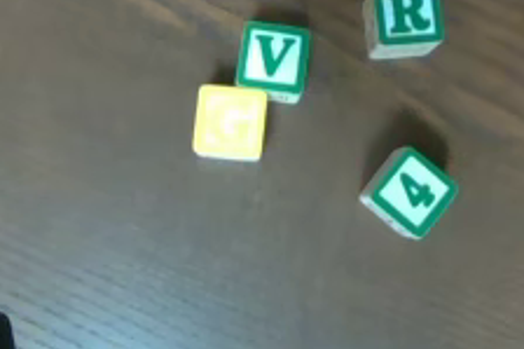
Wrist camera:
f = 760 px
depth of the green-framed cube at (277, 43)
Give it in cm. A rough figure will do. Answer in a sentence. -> Measured from the camera, the green-framed cube at (277, 43) is 34 centimeters away.
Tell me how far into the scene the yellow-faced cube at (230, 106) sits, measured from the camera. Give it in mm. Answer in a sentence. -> From the viewpoint of this photo, the yellow-faced cube at (230, 106) is 338 millimeters away.
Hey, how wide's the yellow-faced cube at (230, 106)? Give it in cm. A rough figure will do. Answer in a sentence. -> The real width of the yellow-faced cube at (230, 106) is roughly 3 centimeters.
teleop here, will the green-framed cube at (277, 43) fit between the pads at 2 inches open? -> yes
